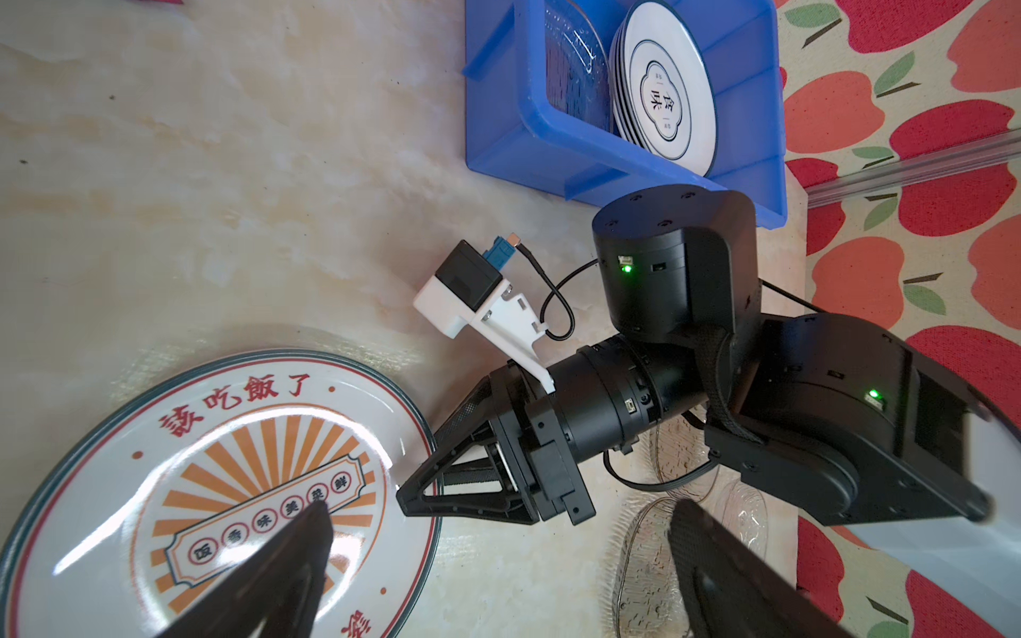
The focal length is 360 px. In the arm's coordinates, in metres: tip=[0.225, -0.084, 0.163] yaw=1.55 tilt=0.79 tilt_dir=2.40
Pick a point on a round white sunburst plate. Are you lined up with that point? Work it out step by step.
Round white sunburst plate: pixel (271, 430)
Where the gripper would land, going straight down: (360, 423)
Error right in the image ≈ -0.046 m
Error up in the image ≈ 0.000 m
Image right, in the arm's axes = (cos(yaw), sin(yaw)) = (cos(1.55), sin(1.55)) = (0.021, 1.000)
Image up, in the arm's axes = (-sin(yaw), cos(yaw)) = (-1.000, 0.021)
Move = error right × image right + error up × image up = -0.046 × (0.021, 1.000) + 0.000 × (-1.000, 0.021) = (-0.001, -0.046) m
New position = tip + move = (0.225, -0.084) + (-0.001, -0.046) = (0.224, -0.130) m
Length of the move = √((-0.001)² + (-0.046)²) = 0.046 m
Lined up (within 0.02 m)? 0.046 ≥ 0.02, so no
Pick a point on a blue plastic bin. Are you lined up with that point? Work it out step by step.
Blue plastic bin: pixel (618, 167)
Where the gripper would land, going straight down: (360, 423)
Error right in the image ≈ 0.139 m
Error up in the image ≈ 0.155 m
Image right, in the arm's axes = (cos(yaw), sin(yaw)) = (cos(1.55), sin(1.55)) = (0.021, 1.000)
Image up, in the arm's axes = (-sin(yaw), cos(yaw)) = (-1.000, 0.021)
Move = error right × image right + error up × image up = 0.139 × (0.021, 1.000) + 0.155 × (-1.000, 0.021) = (-0.152, 0.142) m
New position = tip + move = (0.225, -0.084) + (-0.152, 0.142) = (0.073, 0.058) m
Length of the move = √((-0.152)² + 0.142²) = 0.208 m
Lined up (within 0.02 m)? 0.208 ≥ 0.02, so no
